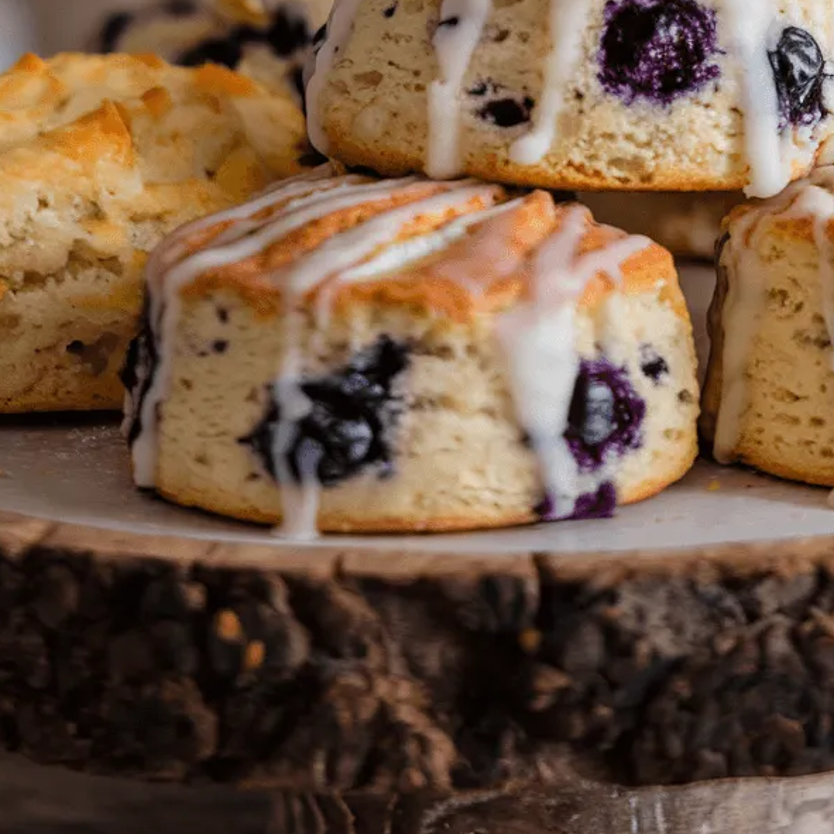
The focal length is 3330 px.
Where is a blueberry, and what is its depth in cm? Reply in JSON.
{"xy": [337, 421], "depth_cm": 38.1}
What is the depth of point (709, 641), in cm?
37.3
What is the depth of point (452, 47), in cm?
41.0
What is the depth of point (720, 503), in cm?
39.5
